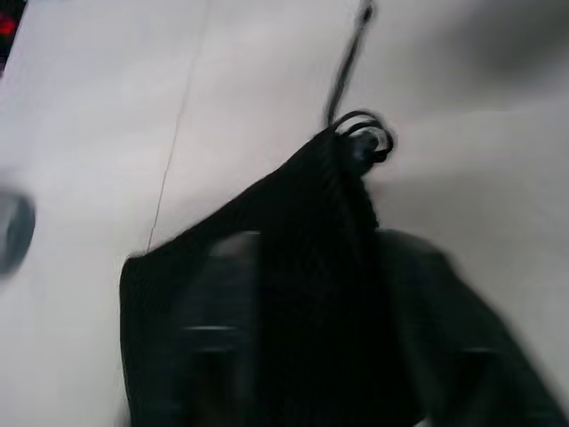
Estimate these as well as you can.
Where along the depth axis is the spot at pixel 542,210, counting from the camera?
about 10.8 centimetres

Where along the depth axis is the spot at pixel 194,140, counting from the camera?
about 21.4 centimetres

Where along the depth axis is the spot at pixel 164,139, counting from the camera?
about 23.1 centimetres

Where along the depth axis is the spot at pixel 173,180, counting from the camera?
about 21.5 centimetres

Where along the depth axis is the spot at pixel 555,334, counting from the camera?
about 9.8 centimetres

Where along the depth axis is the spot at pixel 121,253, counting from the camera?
about 22.6 centimetres

